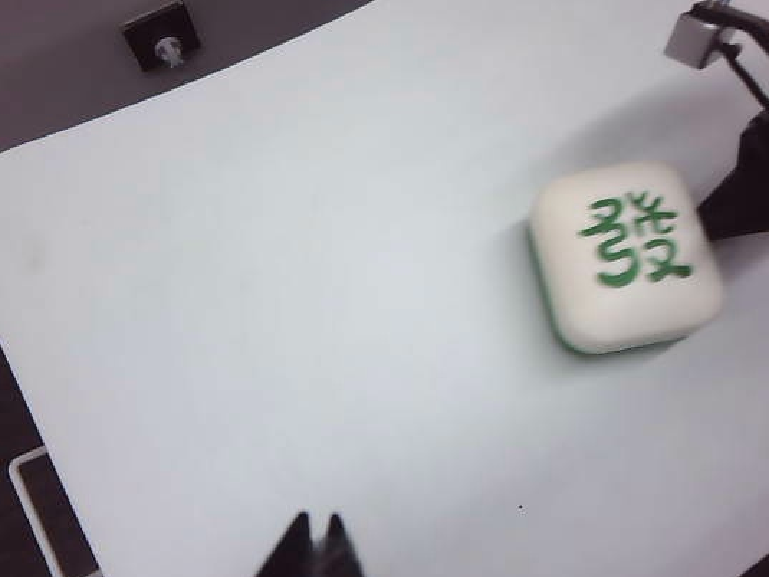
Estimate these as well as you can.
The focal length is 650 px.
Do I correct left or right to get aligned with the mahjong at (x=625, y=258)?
Pretty sure it's right.
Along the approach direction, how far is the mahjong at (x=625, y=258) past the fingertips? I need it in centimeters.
Still 25.3 cm.
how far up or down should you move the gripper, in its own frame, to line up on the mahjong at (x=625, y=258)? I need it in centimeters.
You'd move 8.4 cm down.
